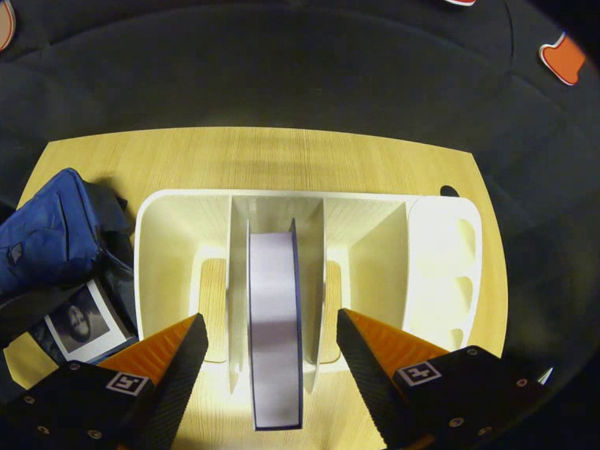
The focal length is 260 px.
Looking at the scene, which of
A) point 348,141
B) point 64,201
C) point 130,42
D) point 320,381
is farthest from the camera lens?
point 348,141

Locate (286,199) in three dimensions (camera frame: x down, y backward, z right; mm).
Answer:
(-25, -219, -11)

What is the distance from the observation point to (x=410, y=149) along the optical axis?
0.486 meters

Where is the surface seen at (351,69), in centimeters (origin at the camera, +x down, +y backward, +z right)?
(-21.7, -25.8, 7.4)

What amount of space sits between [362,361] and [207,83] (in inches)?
14.57

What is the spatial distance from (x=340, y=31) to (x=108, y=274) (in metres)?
0.462

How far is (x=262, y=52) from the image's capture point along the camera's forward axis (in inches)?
8.89

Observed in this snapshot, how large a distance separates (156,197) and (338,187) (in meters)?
0.302

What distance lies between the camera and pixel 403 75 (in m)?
0.259

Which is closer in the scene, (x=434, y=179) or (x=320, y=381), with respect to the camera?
(x=320, y=381)

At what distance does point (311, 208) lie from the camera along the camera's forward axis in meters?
0.235

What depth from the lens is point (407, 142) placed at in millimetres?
490

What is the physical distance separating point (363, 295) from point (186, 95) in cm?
40.5

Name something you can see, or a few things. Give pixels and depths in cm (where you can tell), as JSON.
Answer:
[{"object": "table", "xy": [266, 153], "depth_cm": 42.5}, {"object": "bookshelf", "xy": [274, 318]}]

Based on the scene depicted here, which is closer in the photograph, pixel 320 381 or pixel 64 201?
pixel 64 201

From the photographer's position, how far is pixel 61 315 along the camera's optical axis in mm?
223

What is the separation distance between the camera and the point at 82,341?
0.220m

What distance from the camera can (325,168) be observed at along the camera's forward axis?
1.425ft
